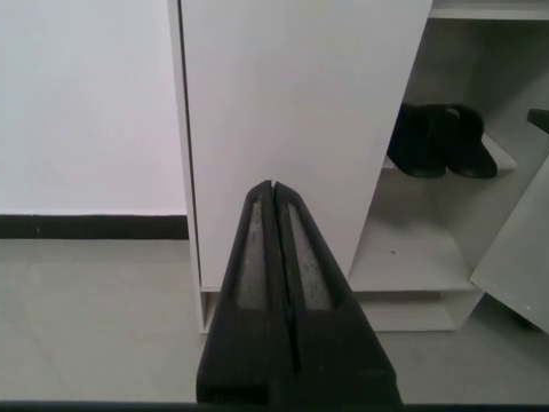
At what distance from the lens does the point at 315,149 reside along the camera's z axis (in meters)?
0.42

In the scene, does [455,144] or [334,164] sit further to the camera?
[455,144]

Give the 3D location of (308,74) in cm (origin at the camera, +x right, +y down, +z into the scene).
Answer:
(3.2, -12.8, 36.9)

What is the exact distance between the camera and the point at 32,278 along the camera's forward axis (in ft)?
2.24

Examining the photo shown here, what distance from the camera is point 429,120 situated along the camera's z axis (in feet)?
1.93

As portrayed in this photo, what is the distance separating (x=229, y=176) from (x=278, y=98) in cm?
10.7

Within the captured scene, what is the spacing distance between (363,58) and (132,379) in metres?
0.57

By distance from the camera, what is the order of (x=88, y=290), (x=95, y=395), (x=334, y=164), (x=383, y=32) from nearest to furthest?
(x=383, y=32), (x=334, y=164), (x=95, y=395), (x=88, y=290)

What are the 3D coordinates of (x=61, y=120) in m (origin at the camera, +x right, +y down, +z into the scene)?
(-0.373, -0.149, 0.616)

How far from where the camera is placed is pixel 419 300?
0.74m

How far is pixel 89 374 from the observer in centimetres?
57.8

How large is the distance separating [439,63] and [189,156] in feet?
1.55

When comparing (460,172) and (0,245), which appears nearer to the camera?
(460,172)

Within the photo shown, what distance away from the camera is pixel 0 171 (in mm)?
656

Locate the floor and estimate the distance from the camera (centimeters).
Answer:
(28, 321), 62.8 centimeters

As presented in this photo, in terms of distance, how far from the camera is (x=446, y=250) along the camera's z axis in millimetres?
675

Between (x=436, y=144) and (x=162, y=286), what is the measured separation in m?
0.53

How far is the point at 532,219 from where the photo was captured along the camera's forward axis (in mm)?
527
